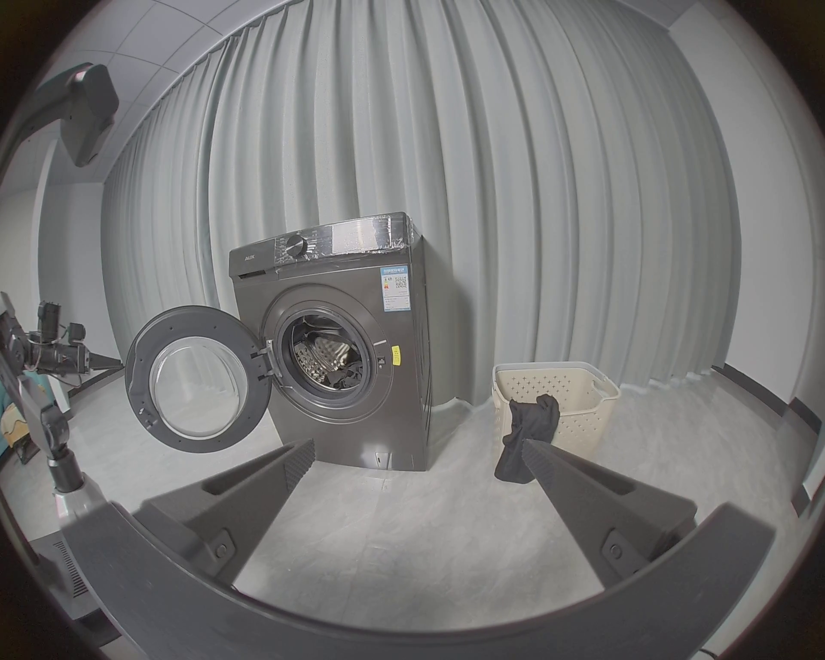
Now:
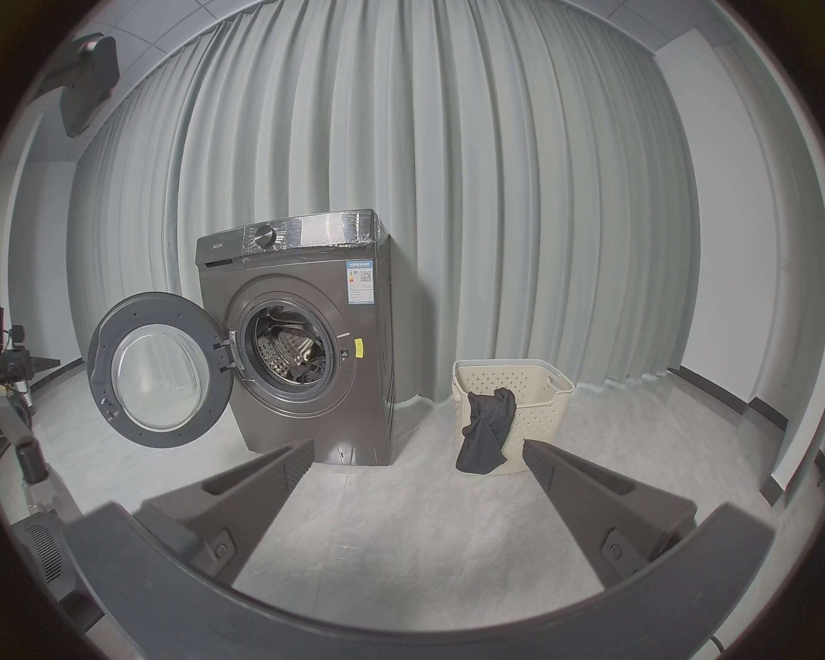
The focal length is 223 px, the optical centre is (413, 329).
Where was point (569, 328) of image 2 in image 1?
[612, 326]
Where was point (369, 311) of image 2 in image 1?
[406, 317]
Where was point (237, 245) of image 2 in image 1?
[269, 256]
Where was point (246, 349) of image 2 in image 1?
[283, 357]
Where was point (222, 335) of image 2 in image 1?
[259, 344]
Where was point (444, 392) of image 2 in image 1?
[483, 394]
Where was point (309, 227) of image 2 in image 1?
[340, 234]
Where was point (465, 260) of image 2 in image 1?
[502, 258]
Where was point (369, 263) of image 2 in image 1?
[403, 269]
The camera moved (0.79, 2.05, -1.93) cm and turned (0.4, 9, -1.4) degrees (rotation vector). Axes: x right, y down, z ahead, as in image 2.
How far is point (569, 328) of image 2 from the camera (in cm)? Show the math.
In image 1: (612, 326)
Lens distortion: too large to triangulate
Estimated depth ≈ 106.0 cm
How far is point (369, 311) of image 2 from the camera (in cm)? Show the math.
In image 1: (406, 317)
Lens distortion: small
With the camera's turn undone = (406, 317) rotated by (-0.4, -9, 1.4) degrees = (371, 318)
Shift in y = 318 − 311 = 7 px, too small to triangulate
Estimated depth ≈ 57.4 cm
